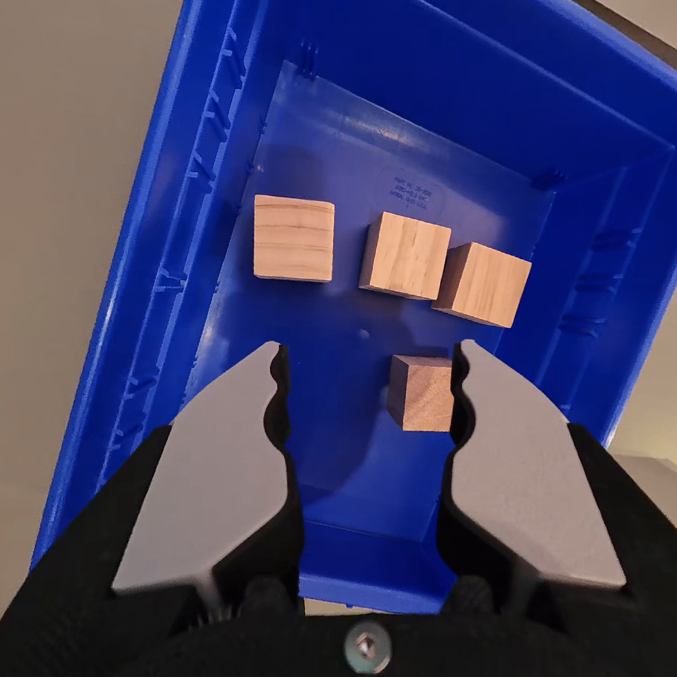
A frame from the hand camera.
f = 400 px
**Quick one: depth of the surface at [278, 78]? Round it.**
Close to 9 inches.

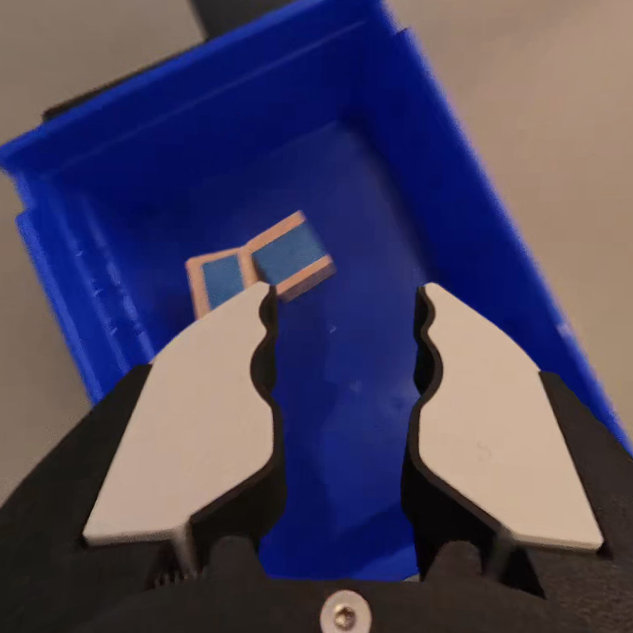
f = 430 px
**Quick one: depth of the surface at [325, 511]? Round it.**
Close to 12 inches.

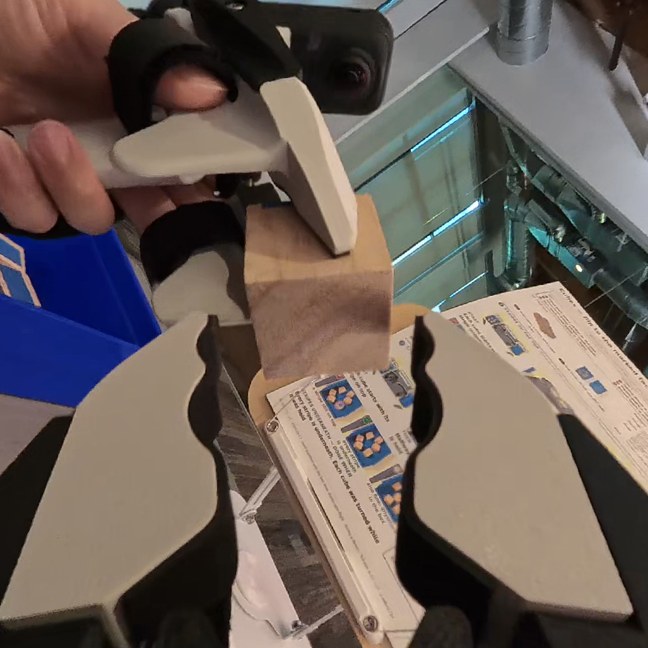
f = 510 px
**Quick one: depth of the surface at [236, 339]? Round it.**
Close to 147 inches.

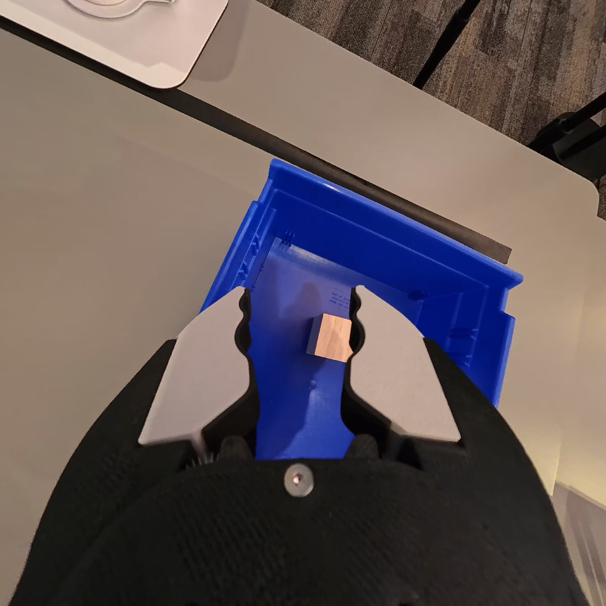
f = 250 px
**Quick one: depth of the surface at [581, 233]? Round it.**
Close to 14 inches.

